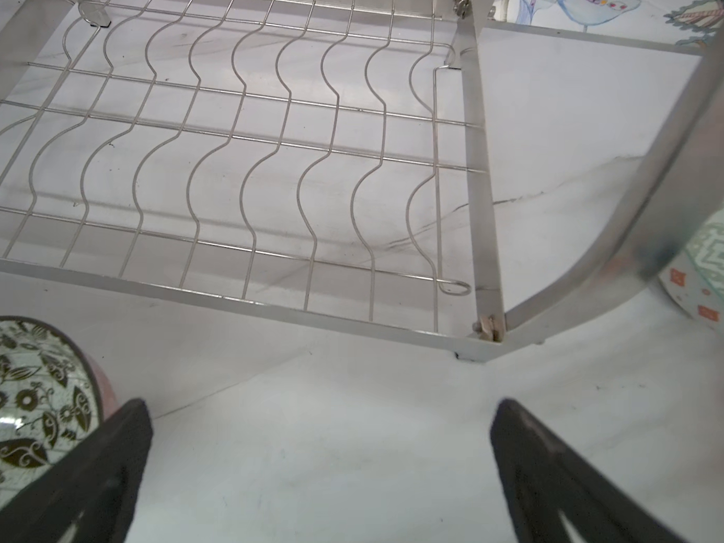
### The dish rack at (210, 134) - up or down from the gripper axis in the wrist image?
up

### Right or left: which way to slide the gripper toward the dish rack?
left

### From the tips of the fingers, how far forward along the approach axis is the dish rack?
22.3 centimeters

